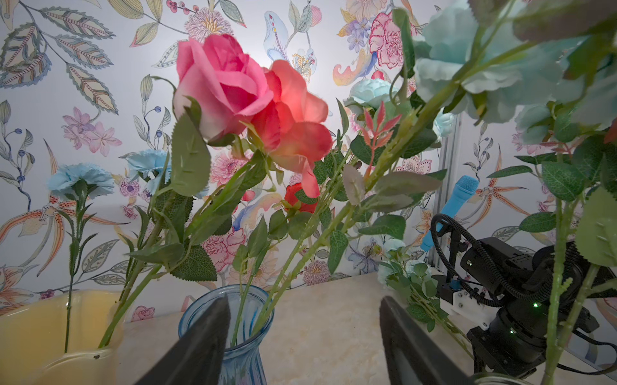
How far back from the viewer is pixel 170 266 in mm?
172

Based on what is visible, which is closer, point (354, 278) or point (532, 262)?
point (532, 262)

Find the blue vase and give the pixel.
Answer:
(233, 333)

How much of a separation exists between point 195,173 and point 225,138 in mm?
28

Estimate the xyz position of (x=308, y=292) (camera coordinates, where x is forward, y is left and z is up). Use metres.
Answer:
(0.610, -0.008, -0.278)

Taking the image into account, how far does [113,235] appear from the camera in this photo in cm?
47.4

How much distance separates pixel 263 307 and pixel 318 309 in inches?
13.66

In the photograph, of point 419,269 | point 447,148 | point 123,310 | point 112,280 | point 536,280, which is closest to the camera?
point 123,310

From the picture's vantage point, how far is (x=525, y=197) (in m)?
0.567

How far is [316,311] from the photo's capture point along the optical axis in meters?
0.543

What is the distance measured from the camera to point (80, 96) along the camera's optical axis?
428mm

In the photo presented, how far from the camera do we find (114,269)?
19.10 inches

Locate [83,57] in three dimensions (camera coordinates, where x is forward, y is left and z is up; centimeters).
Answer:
(42.0, 43.4, 23.7)

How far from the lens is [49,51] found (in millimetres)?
404

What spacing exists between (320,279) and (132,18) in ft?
2.429

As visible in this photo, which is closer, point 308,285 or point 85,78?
point 85,78

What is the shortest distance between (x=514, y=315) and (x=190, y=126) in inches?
17.62

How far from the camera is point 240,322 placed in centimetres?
25.8
